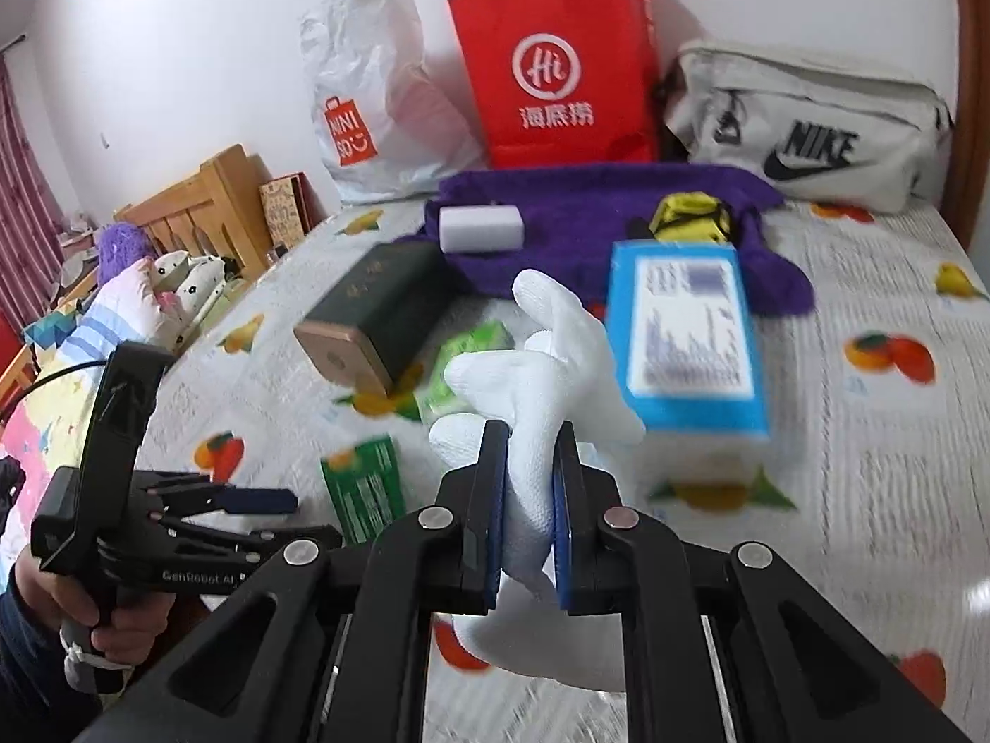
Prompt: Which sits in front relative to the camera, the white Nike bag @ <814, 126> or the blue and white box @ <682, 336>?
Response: the blue and white box

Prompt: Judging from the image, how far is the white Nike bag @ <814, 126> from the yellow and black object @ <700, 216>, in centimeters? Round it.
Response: approximately 19 cm

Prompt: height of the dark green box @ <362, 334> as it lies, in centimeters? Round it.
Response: approximately 6 cm

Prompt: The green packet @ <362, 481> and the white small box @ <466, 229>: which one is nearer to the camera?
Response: the green packet

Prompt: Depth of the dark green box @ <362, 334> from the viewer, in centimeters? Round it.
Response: approximately 29 cm

